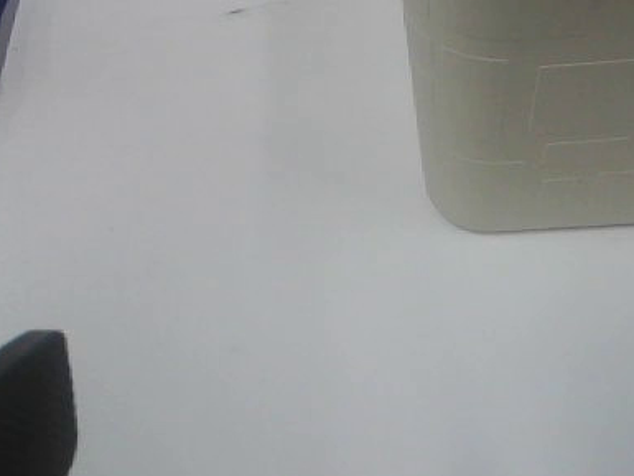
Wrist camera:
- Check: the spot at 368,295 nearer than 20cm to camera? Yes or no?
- No
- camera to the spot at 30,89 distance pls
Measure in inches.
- 20.1in
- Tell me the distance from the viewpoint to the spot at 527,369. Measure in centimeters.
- 37.9cm
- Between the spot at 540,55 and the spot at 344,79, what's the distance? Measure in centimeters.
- 20.4cm
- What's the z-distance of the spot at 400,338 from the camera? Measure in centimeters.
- 39.4cm
